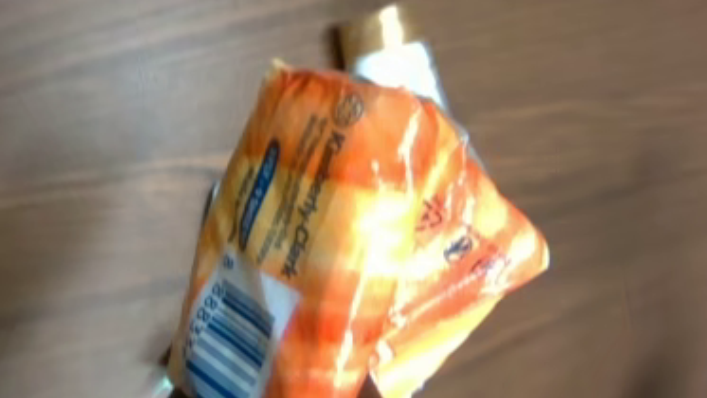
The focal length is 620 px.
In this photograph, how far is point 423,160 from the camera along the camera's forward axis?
73 mm

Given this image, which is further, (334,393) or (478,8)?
(478,8)

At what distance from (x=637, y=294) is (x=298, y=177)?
0.550 m

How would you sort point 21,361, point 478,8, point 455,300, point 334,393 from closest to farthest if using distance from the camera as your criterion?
point 334,393, point 455,300, point 21,361, point 478,8

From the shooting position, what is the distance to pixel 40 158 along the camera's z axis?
0.328 metres

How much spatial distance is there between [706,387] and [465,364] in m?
0.270

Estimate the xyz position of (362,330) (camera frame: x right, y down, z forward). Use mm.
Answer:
(1, 14, 69)

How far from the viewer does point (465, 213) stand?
85mm

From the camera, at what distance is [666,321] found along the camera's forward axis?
0.577 meters

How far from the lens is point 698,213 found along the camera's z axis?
1.922ft

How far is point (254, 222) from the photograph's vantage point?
2.84 inches

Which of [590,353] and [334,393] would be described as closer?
[334,393]

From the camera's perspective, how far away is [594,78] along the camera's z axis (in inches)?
20.40

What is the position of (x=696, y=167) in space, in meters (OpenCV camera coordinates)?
(0.294, -0.028, 0.580)

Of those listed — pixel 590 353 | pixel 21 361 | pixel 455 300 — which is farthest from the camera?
pixel 590 353

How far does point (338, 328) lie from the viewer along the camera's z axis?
68mm

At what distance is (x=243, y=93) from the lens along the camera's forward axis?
1.252 feet

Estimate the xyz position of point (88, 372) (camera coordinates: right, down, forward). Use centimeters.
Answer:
(-15.7, 10.4, 34.9)

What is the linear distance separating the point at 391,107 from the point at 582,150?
47.9 cm

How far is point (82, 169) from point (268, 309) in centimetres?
30.9

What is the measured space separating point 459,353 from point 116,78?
314 mm

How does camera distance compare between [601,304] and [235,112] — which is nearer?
[235,112]

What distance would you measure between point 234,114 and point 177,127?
0.122 ft
